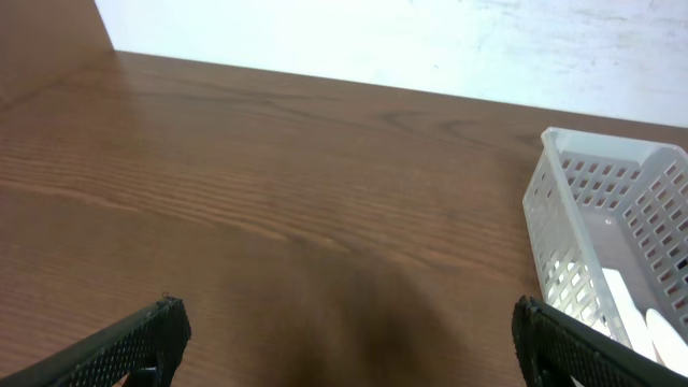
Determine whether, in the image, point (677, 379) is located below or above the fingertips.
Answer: Below.
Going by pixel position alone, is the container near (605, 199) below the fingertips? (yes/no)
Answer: No.
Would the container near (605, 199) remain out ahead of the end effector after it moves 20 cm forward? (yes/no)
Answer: Yes.
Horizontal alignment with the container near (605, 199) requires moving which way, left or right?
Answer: Right.
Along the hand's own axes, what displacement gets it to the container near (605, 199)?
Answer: Right by 28.4 cm / down by 9.9 cm / forward by 26.8 cm.
